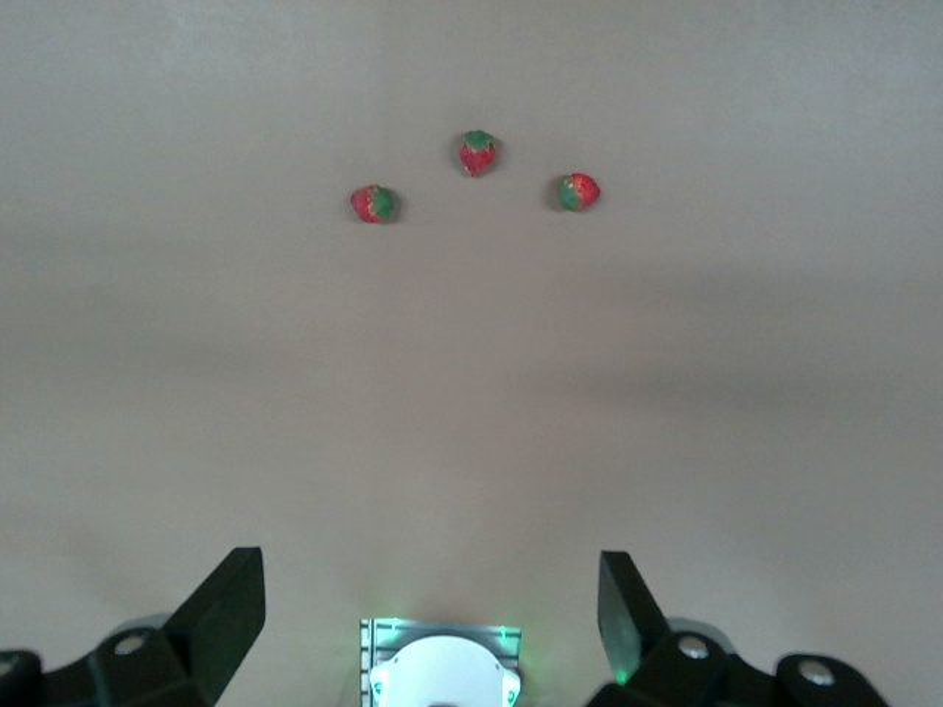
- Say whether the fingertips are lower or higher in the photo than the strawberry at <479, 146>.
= lower
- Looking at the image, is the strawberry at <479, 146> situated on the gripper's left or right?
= right
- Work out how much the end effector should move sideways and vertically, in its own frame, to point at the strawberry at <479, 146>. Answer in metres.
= 0.017 to the right, then 0.194 up
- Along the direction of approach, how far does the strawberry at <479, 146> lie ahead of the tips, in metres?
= 0.325
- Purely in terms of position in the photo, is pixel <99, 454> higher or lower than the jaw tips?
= higher
